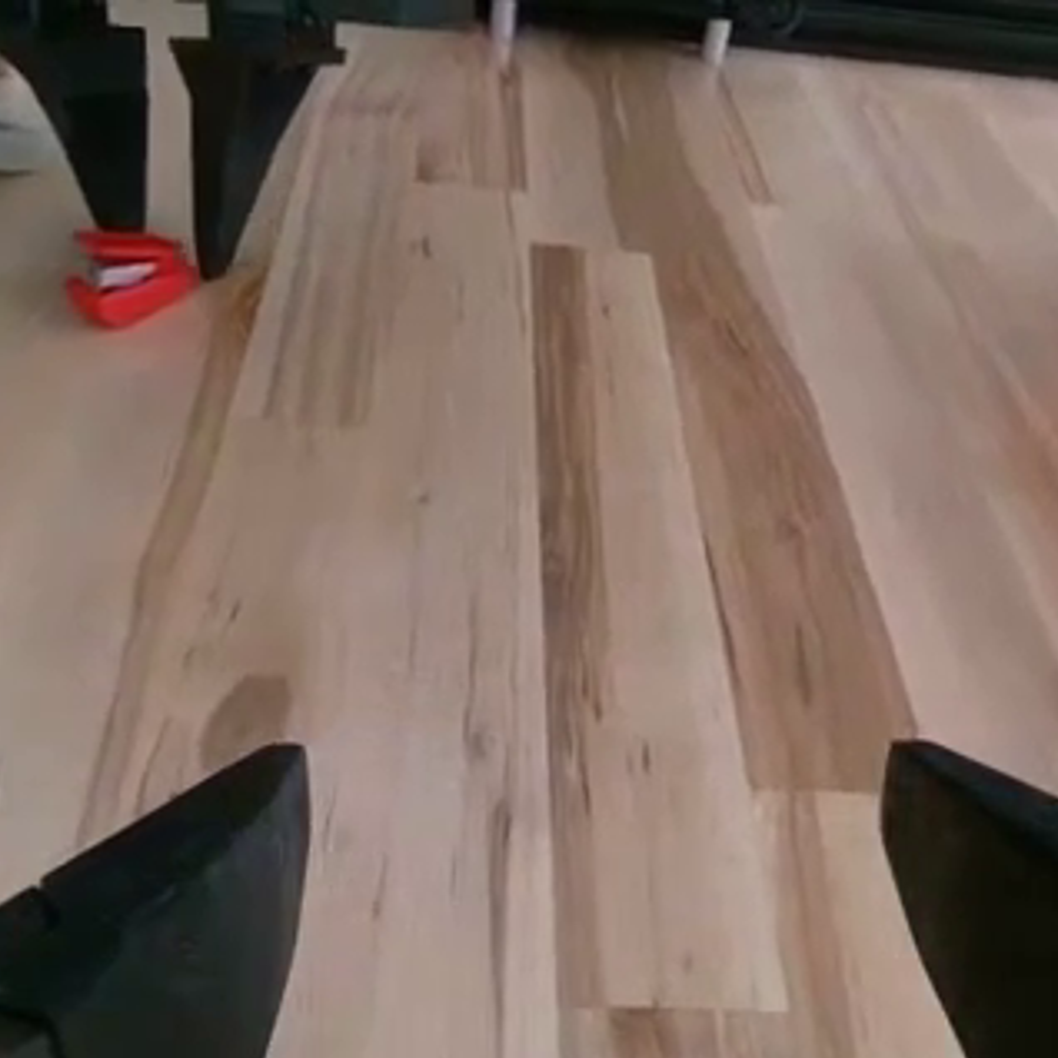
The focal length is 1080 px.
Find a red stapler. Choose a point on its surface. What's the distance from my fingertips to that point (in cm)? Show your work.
Where the fingertips would meet: pixel (619, 782), depth ≈ 10.9 cm
Red stapler: pixel (141, 277), depth ≈ 33.0 cm
Forward = object depth - fingertip depth = 33.0 - 10.9 = 22.1 cm
Right of the fingertips ≈ -12.5 cm
Down from the fingertips ≈ -11.7 cm
Straight-line distance = √(forward² + right² + down²) = √(22.1² + (-12.5)² + (-11.7)²) = 28.0 cm
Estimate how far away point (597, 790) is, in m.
0.232
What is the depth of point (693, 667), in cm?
25.9
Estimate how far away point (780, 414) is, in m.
0.335
